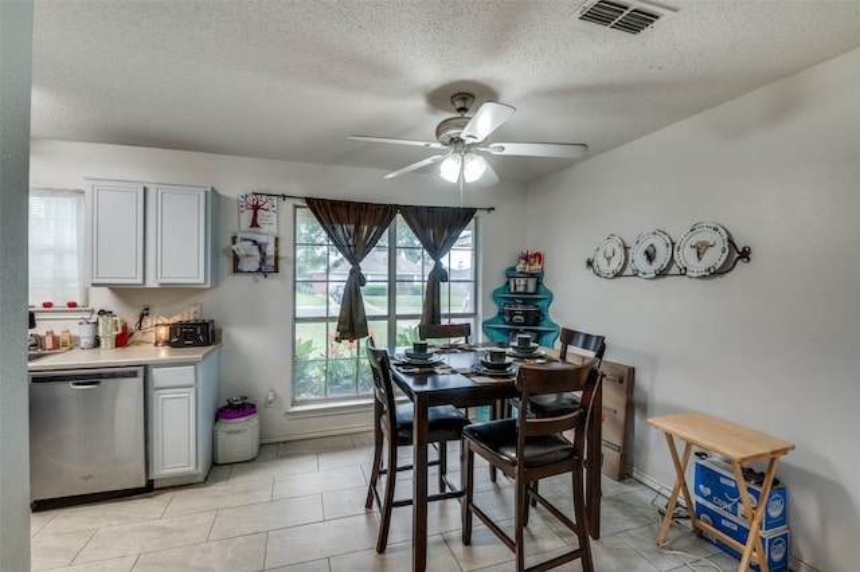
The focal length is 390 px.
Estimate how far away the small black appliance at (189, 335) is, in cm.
301.4
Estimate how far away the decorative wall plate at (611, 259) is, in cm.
314.6
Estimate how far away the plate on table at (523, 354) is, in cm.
255.9
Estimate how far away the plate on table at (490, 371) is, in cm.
215.3
